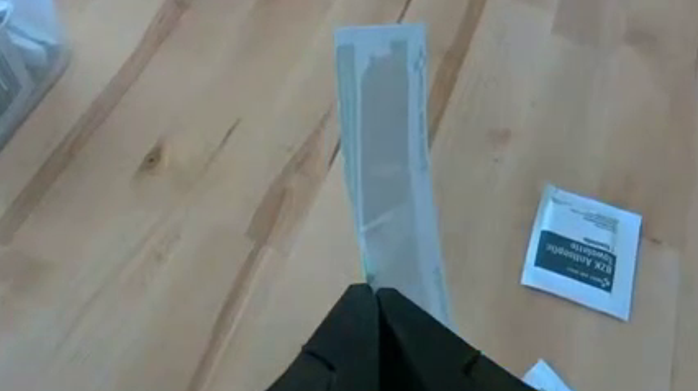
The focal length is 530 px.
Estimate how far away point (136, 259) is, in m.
0.239
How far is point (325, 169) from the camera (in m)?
0.267
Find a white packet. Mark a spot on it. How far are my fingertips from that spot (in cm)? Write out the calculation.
Where the fingertips would meet: at (381, 310), depth ≈ 11.0 cm
White packet: at (580, 259), depth ≈ 24.8 cm
Ahead = object depth − fingertip depth = 24.8 − 11.0 = 13.8 cm
Right of the fingertips ≈ 10.7 cm
Down from the fingertips ≈ 0.1 cm
Straight-line distance = √(ahead² + right² + down²) = √(13.8² + 10.7² + 0.1²) = 17.5 cm
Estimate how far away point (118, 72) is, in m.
0.291
